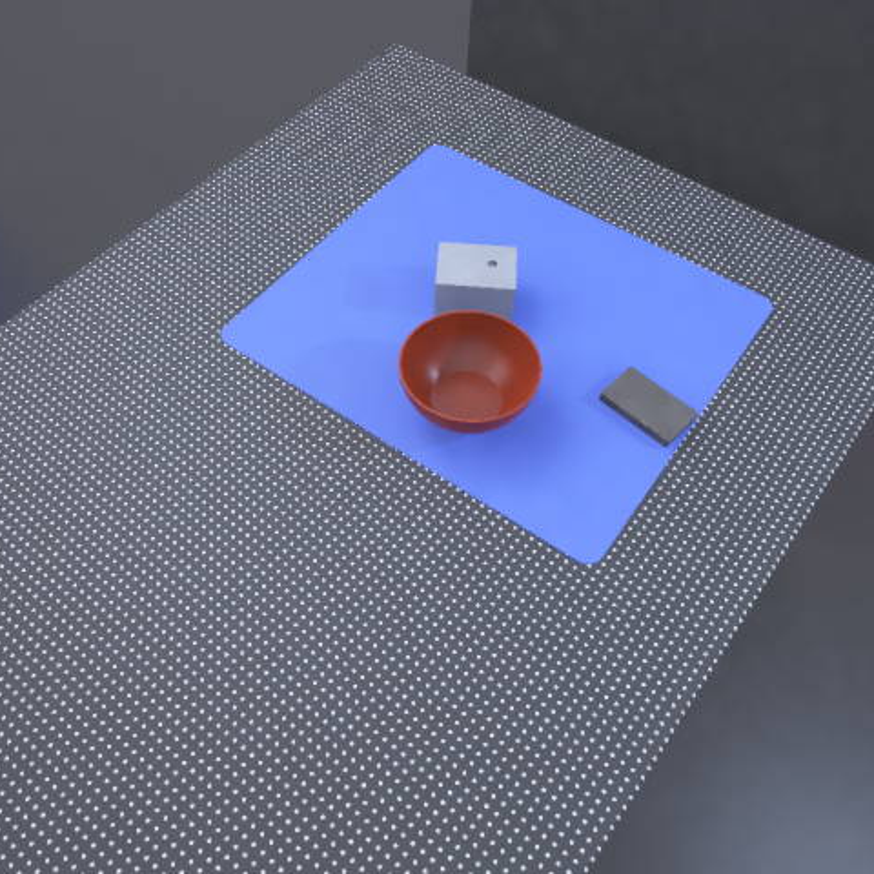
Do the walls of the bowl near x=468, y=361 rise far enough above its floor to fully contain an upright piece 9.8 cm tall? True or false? False
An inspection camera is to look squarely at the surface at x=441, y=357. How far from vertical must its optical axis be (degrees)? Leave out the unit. 50
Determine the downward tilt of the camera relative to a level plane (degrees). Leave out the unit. 55
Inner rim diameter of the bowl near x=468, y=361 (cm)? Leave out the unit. 12.8
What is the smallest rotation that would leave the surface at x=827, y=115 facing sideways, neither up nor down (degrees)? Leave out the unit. 0
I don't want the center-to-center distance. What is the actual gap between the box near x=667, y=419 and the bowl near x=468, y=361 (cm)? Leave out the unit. 7.3
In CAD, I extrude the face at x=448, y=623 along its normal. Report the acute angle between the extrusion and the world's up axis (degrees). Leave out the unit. 0
